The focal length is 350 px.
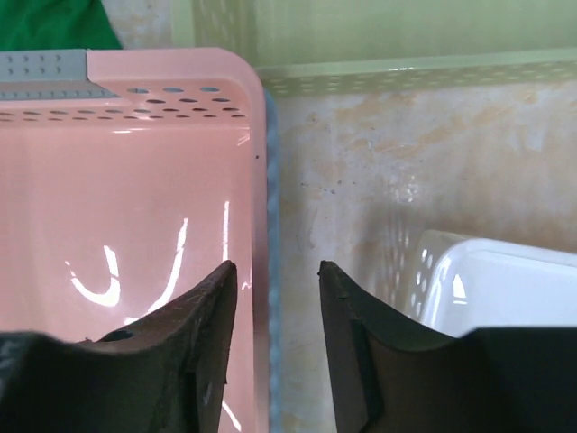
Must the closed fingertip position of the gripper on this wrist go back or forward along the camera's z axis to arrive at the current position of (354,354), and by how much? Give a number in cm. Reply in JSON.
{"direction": "back", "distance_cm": 7.3}

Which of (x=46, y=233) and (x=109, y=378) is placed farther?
(x=46, y=233)

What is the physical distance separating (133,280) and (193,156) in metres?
0.090

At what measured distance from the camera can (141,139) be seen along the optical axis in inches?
8.44

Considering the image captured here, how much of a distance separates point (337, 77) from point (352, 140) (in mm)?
79

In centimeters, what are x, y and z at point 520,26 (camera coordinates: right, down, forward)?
(14.3, -11.8, 21.4)

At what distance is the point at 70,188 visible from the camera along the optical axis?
0.223 m

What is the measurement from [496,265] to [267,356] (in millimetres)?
145

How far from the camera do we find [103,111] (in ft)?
0.570

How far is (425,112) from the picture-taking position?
0.752 feet

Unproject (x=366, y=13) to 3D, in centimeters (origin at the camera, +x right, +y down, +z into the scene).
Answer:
(5.0, -13.0, 22.2)

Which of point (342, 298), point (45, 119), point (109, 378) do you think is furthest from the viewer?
point (45, 119)

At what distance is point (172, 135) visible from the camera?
21.2cm

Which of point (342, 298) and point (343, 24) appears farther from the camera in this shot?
point (343, 24)

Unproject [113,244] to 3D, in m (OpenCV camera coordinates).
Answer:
(-0.113, 0.016, 0.227)

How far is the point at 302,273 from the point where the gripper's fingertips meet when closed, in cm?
10.5

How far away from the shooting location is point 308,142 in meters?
0.239

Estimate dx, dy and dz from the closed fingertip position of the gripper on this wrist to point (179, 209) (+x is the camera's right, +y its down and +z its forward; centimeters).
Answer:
(-6.4, -2.6, 7.1)

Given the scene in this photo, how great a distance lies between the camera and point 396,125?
0.232 metres

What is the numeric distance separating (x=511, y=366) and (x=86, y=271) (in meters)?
0.252

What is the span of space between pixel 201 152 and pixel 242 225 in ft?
0.165

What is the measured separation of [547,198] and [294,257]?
172 mm

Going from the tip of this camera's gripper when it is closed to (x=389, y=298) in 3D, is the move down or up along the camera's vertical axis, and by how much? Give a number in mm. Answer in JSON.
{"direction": "down", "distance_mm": 35}

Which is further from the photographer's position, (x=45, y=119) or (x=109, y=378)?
(x=45, y=119)

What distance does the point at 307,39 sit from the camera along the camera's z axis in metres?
0.227

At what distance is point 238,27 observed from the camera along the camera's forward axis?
0.223 metres

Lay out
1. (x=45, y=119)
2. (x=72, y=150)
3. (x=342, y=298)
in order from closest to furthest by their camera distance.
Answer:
(x=342, y=298) < (x=45, y=119) < (x=72, y=150)
